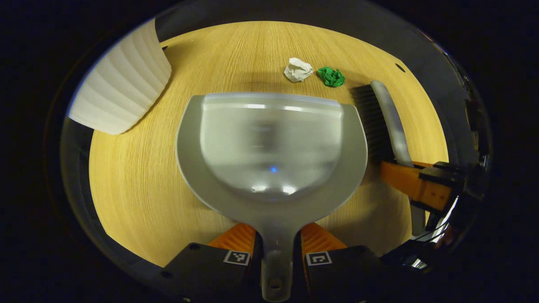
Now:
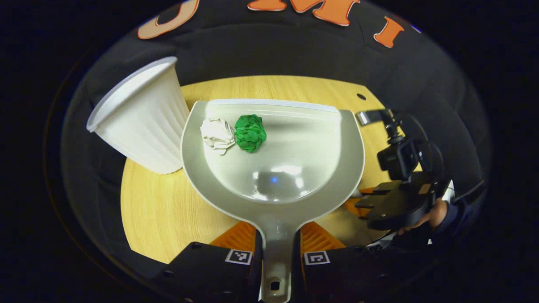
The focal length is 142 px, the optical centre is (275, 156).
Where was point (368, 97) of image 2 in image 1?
[407, 71]
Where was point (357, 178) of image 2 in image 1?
moved
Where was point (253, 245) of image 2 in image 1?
on the gripper
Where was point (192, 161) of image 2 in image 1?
moved
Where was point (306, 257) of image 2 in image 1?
on the gripper
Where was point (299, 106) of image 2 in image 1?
moved
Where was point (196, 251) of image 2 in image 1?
on the gripper
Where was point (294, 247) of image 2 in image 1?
on the gripper
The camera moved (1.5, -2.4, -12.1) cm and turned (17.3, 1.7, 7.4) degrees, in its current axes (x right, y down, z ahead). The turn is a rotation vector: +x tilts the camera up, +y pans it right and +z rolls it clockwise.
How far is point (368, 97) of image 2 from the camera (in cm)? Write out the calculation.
Match in image 1: (407, 71)
Lens distortion: too large to triangulate
Depth by eye ≈ 51.7 cm
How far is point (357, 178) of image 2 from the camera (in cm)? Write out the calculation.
Match in image 1: it moved, so can't triangulate
Depth by eye ≈ 13.1 cm
